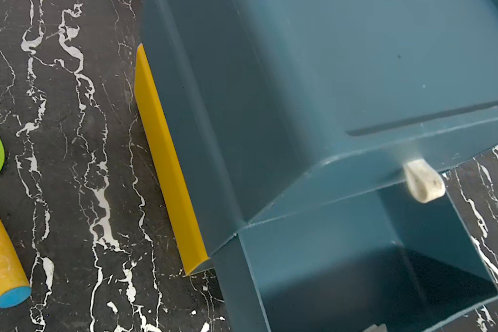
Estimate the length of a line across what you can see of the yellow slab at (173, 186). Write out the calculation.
Real span ≈ 19.9 cm
Opposite edges: (137, 55), (197, 268)
Span in pixels = sqrt((197 - 137)^2 + (268 - 55)^2) = 221 px
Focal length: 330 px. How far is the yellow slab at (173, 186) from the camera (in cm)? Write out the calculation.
Distance = focal length * real span / span in pixels = 330 * 19.9 / 221 = 29.7 cm
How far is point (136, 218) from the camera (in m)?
0.325
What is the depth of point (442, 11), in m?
0.178
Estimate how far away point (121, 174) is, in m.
0.338
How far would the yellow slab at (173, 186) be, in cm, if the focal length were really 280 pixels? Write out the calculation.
Distance = focal length * real span / span in pixels = 280 * 19.9 / 221 = 25.2 cm
